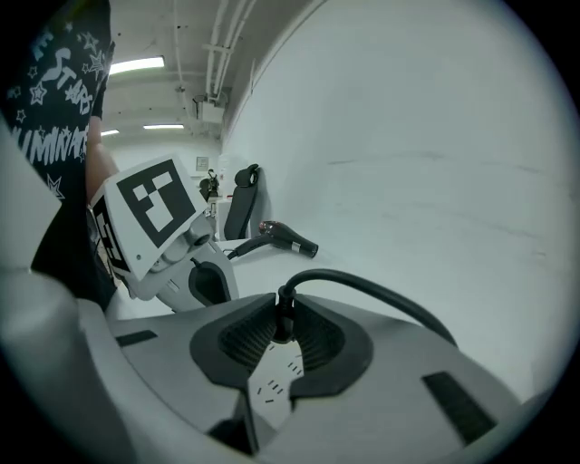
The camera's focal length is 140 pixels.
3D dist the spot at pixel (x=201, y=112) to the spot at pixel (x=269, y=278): 427cm
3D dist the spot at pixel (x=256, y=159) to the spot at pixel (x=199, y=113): 346cm
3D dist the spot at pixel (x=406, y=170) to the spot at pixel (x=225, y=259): 38cm
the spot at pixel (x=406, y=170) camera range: 23cm
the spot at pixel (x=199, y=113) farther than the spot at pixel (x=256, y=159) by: 147cm
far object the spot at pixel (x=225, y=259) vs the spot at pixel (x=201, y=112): the spot at pixel (x=201, y=112)
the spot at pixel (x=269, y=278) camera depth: 32cm
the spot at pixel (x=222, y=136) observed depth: 353cm
